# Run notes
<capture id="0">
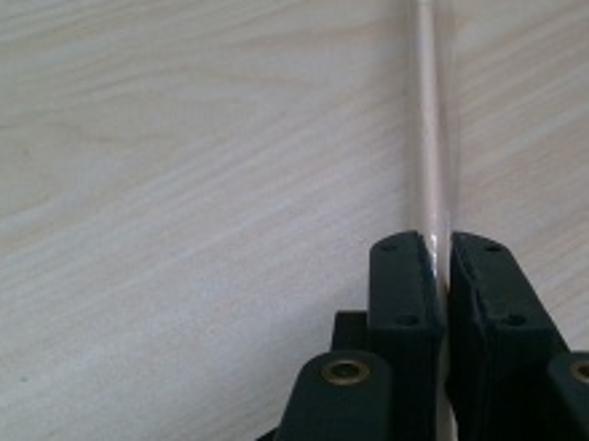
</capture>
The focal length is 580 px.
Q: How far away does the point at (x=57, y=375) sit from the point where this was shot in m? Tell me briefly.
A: Approximately 0.126 metres.
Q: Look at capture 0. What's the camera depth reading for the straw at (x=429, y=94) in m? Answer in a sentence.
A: Its depth is about 0.149 metres.
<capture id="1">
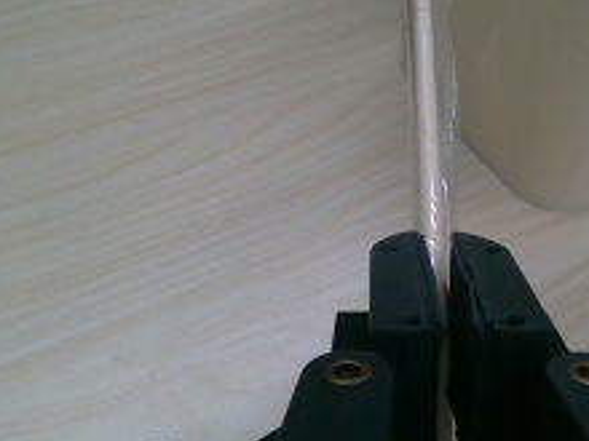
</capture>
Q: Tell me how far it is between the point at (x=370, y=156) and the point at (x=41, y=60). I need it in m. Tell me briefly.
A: approx 0.191 metres
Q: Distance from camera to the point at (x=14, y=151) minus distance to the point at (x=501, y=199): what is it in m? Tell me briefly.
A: by 0.047 metres
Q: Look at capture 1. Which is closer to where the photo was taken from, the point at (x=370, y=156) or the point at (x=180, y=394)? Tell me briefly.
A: Going with the point at (x=180, y=394).
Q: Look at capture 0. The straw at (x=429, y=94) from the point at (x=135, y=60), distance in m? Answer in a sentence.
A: The distance is about 0.085 metres.
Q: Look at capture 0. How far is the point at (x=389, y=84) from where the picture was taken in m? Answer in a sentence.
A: I'd say 0.164 metres.
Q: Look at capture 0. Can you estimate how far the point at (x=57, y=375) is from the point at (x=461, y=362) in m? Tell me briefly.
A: About 0.085 metres apart.
